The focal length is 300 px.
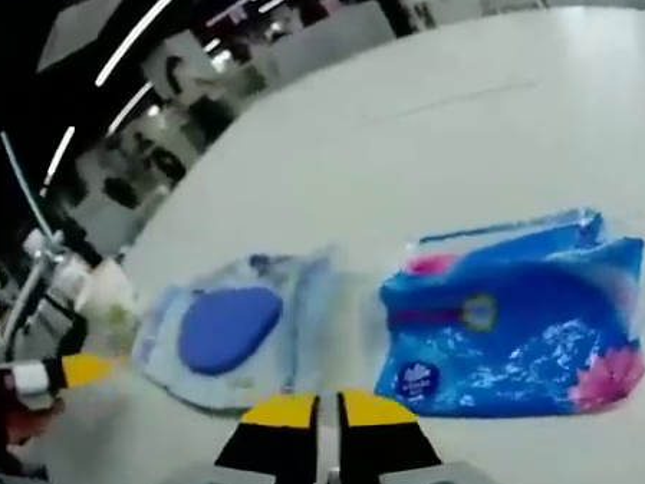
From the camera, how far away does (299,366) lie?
0.458 feet

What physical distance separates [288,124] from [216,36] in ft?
11.21

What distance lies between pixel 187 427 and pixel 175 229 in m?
0.36

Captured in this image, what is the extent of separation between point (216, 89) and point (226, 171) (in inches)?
117.57

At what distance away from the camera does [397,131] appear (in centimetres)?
31.9

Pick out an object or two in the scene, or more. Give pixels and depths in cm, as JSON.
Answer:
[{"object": "wipes pack", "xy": [226, 329], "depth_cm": 20.9}, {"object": "blue tissue pack", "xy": [513, 329], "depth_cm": 11.6}]

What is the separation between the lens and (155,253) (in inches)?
17.78

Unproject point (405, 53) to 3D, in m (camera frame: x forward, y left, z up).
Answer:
(0.568, -0.184, 0.421)

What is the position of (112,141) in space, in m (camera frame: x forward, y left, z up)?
(3.657, 3.170, 1.571)

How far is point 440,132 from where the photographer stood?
0.28 m

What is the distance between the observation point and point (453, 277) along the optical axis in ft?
0.42

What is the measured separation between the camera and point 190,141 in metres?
3.62

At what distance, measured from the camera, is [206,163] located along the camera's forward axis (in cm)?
69.1

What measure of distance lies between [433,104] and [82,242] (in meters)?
0.73

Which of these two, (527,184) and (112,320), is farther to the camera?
(112,320)

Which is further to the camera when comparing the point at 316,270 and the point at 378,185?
the point at 378,185

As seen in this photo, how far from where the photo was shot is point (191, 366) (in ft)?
0.66

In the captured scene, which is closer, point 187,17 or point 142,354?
point 142,354
